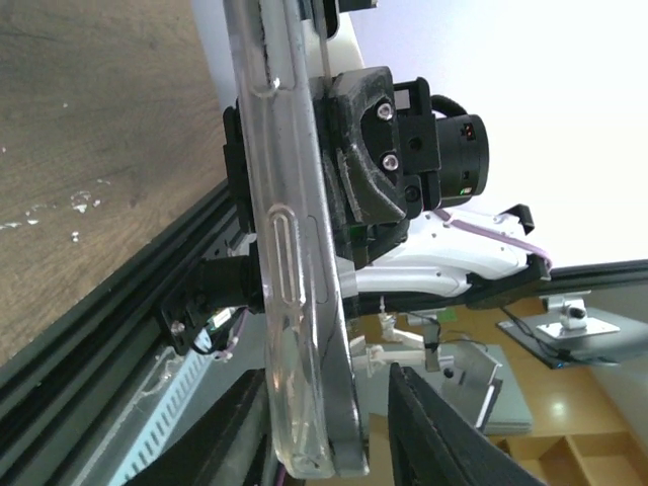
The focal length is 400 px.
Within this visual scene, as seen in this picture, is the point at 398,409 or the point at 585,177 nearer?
the point at 398,409

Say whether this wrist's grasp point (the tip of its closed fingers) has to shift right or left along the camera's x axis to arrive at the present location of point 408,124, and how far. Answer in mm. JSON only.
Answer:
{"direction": "right", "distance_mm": 38}

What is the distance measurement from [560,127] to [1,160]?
752 millimetres

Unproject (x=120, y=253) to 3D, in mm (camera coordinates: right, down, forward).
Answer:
(-196, 7, 372)

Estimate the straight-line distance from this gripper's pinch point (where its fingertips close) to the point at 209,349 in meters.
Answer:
0.441

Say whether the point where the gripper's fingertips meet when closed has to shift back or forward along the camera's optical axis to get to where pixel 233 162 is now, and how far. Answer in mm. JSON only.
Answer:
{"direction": "forward", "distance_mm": 101}

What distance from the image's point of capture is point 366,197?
0.142 meters

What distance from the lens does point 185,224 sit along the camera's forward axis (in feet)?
1.626

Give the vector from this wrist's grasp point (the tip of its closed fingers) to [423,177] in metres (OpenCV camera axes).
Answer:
(0.046, -0.068, 0.100)

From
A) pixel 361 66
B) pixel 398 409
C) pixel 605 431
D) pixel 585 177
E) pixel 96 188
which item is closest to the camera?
pixel 398 409

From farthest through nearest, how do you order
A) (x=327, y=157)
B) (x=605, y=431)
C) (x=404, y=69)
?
(x=605, y=431), (x=404, y=69), (x=327, y=157)

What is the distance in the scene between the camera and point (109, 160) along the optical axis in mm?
374

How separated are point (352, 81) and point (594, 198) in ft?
2.472

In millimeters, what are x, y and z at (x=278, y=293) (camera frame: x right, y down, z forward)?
(-11, 10, 87)

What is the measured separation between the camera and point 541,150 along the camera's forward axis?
69.1cm

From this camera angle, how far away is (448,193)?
27.5cm

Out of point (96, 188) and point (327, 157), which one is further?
point (96, 188)

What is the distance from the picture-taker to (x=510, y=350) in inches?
152.63

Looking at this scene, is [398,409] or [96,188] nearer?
[398,409]

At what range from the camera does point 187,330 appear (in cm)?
44.4

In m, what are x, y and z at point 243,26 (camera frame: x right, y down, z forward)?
(-0.018, -0.046, 0.083)

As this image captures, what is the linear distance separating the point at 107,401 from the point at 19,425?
0.249 ft

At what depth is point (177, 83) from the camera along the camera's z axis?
52.5cm

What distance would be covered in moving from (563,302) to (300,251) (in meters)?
0.860

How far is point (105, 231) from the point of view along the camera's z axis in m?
0.355

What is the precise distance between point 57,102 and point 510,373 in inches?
162.80

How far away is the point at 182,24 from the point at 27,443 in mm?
542
